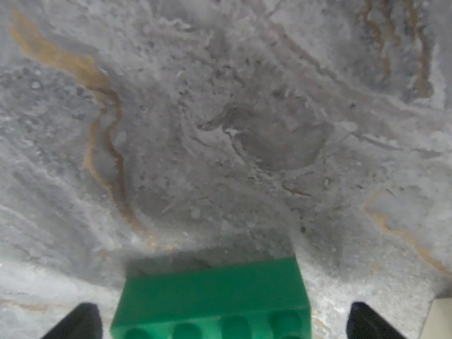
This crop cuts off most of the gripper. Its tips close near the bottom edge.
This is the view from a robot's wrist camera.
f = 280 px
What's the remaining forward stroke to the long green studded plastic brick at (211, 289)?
0.6 centimeters.
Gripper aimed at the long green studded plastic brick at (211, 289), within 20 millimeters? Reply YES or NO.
YES
